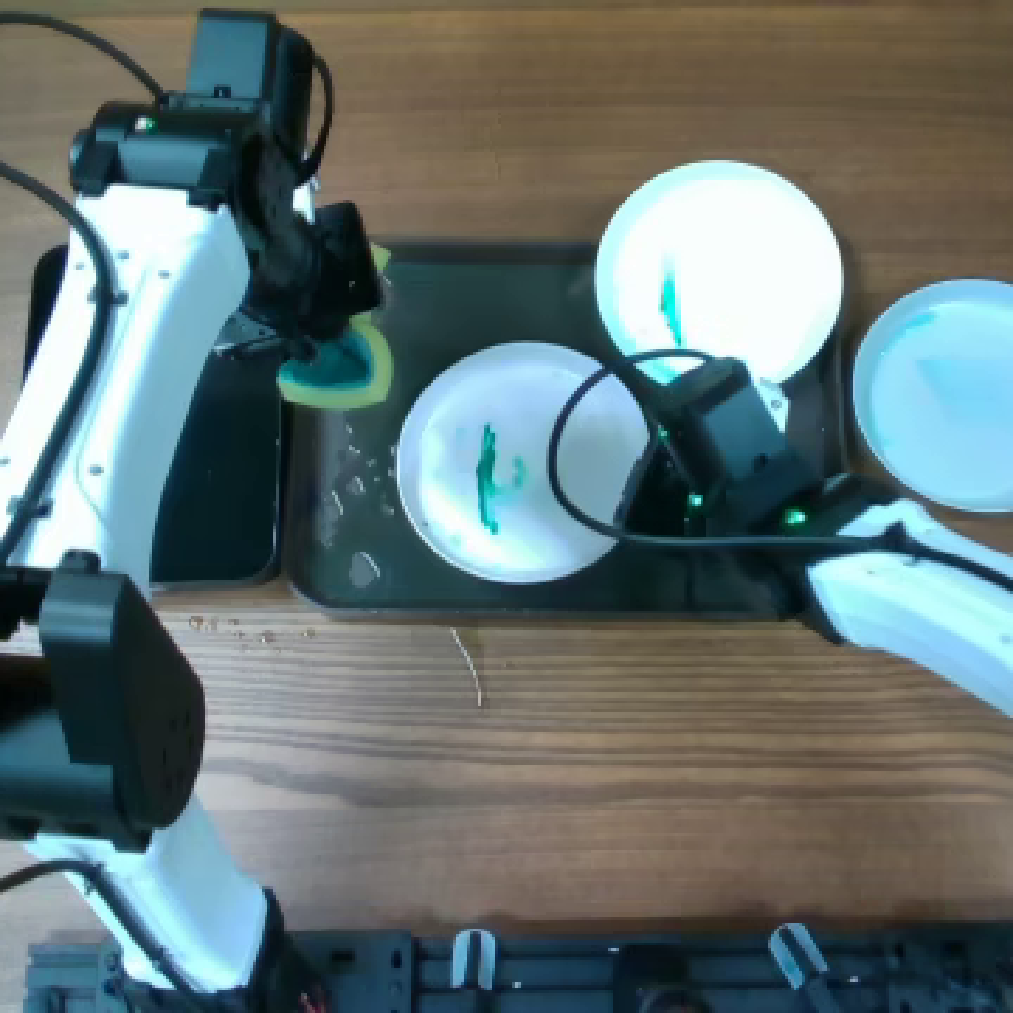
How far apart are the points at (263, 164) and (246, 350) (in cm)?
19.8
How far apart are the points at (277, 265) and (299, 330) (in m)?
0.087
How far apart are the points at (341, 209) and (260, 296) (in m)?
0.084
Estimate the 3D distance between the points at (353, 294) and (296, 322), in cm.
3.6
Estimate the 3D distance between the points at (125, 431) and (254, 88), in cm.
21.8
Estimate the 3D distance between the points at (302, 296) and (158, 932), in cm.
33.3
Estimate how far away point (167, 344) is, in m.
0.508
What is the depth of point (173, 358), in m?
0.514
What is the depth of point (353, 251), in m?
0.730
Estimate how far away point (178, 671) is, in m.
0.493
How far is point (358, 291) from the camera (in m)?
0.727
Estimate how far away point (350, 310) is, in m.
0.726
